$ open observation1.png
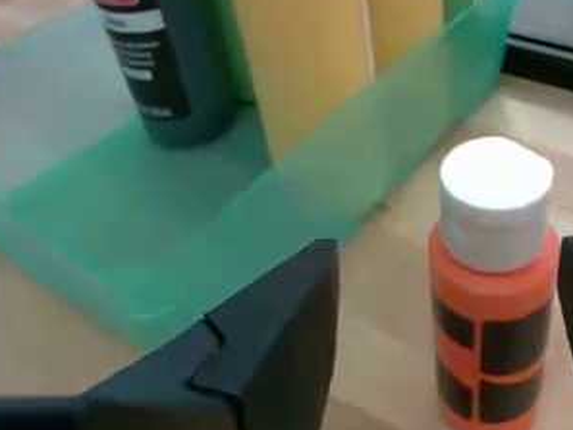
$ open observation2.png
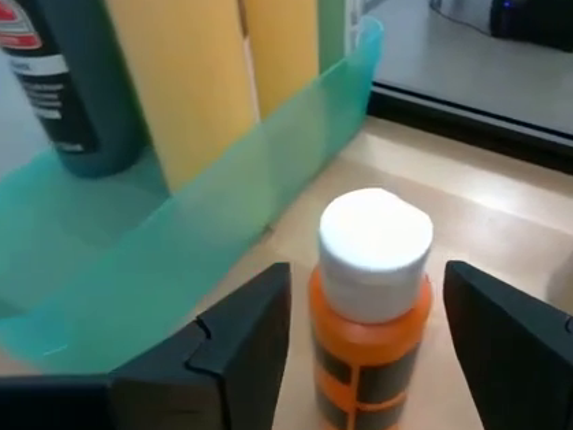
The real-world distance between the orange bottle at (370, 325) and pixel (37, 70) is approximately 0.214 metres.
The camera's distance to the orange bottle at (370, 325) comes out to 0.110 metres.
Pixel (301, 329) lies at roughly 0.201 metres from the camera.
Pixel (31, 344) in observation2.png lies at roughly 0.140 metres from the camera.
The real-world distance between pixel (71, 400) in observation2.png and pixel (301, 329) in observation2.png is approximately 0.171 metres.
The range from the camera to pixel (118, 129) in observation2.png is 0.273 metres.
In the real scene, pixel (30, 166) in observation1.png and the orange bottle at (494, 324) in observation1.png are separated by 0.267 metres, point to point.
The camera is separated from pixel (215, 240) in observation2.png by 0.200 metres.
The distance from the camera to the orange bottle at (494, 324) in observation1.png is 0.154 metres.
